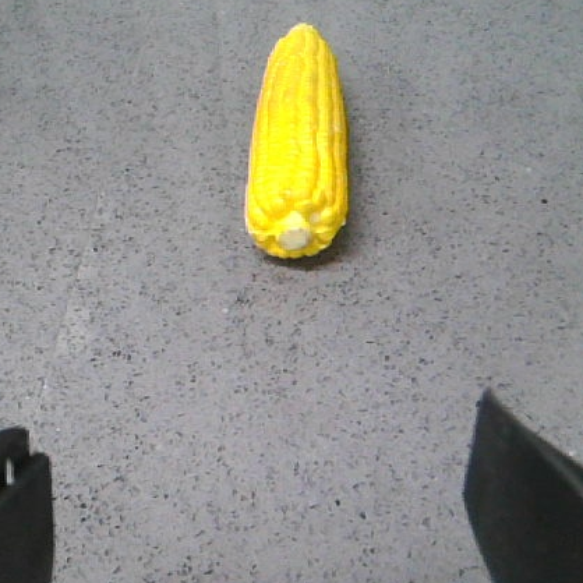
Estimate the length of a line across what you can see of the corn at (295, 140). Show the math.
True span ~ 4.7 cm
Edges: (251, 140), (346, 140)
Apparent span = 346 - 251 = 95 px
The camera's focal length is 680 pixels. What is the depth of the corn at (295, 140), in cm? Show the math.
Distance = focal length * true span / apparent span = 680 * 4.7 / 95 = 33.6 cm
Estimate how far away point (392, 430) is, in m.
0.285
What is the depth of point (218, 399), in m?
0.297
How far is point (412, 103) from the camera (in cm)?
42.1
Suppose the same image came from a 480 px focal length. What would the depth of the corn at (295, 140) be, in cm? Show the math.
Distance = focal length * true span / apparent span = 480 * 4.7 / 95 = 23.7 cm
